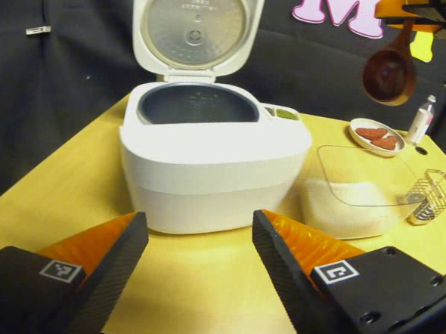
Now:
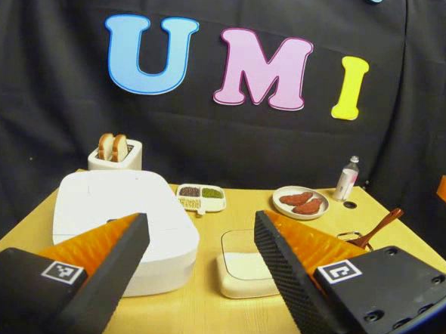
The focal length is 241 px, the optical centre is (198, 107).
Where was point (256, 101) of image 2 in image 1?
[336, 22]
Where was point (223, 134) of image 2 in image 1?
[301, 55]
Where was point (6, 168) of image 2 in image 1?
[59, 89]
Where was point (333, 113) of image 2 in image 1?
[411, 50]
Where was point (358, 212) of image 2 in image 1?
[428, 160]
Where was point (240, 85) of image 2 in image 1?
[320, 4]
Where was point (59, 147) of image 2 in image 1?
[120, 63]
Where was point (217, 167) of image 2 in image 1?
[293, 86]
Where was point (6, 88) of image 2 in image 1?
[66, 4]
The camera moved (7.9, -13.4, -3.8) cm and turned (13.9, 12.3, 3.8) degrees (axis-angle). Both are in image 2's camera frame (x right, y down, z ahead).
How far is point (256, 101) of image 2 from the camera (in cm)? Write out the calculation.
Match in image 1: (336, 22)
Lens distortion: too large to triangulate
Estimated depth ≈ 83.8 cm
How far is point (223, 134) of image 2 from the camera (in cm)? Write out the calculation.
Match in image 1: (301, 55)
Lens distortion: too large to triangulate
Estimated depth ≈ 85.4 cm
